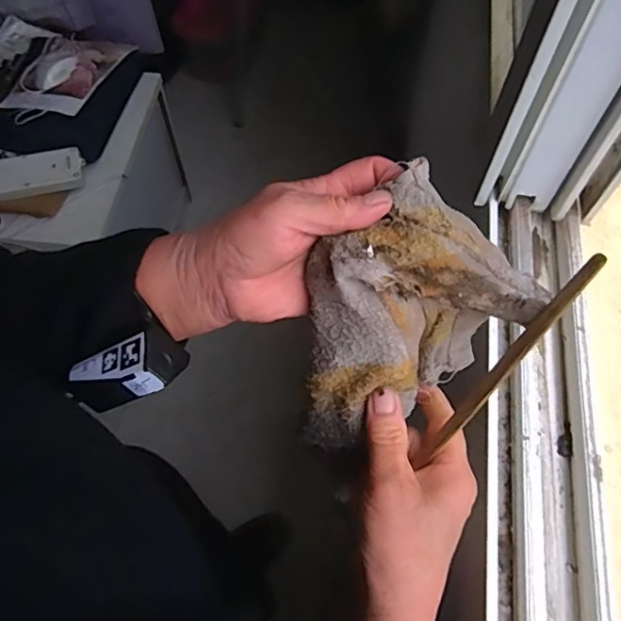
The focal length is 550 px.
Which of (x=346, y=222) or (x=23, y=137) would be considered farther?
(x=23, y=137)

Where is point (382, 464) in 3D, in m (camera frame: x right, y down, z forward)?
(0.039, 0.083, 0.305)

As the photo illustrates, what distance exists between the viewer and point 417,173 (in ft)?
0.958

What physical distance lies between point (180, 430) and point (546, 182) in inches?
45.66

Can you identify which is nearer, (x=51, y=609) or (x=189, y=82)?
(x=51, y=609)

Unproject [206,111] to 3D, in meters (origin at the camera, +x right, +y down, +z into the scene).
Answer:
(-0.377, -0.725, 1.947)

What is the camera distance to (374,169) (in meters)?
0.305

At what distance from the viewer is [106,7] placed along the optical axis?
1.420m

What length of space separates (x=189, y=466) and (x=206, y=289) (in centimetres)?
115.2

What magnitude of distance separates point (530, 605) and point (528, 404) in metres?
0.119

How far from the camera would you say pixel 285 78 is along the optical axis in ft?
6.302

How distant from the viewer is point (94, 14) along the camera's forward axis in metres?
1.424

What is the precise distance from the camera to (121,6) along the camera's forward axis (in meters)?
1.437

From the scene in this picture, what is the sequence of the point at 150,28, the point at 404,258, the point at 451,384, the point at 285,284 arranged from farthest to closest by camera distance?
the point at 150,28 > the point at 451,384 > the point at 285,284 > the point at 404,258

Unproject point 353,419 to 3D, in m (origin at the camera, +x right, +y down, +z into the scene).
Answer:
(0.026, 0.065, 0.333)

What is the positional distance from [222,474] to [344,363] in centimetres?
112.4

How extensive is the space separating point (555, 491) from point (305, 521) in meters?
0.985

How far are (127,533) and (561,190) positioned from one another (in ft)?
1.291

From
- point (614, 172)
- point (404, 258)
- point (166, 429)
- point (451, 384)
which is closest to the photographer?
point (404, 258)

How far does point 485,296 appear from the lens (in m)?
0.276

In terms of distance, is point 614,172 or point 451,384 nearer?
point 451,384

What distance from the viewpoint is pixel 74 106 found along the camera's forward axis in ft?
3.556

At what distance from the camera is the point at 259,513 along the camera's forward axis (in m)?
1.302
